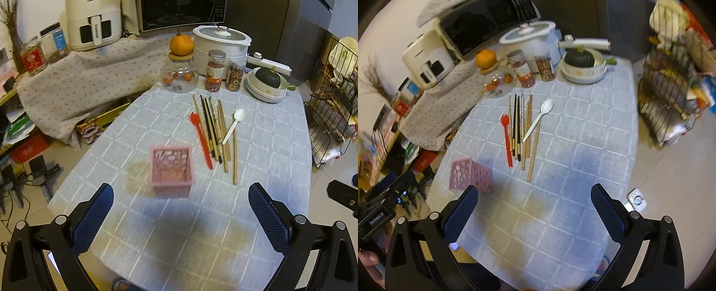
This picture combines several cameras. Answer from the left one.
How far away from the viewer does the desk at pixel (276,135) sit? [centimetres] Looks like 45.3 centimetres.
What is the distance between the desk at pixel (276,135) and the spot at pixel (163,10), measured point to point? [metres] Close to 0.619 metres.
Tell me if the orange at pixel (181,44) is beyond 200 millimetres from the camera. yes
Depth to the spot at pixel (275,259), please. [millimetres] Approximately 252 millimetres.
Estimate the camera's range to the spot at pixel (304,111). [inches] Close to 20.6 inches.
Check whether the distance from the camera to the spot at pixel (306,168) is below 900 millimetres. yes
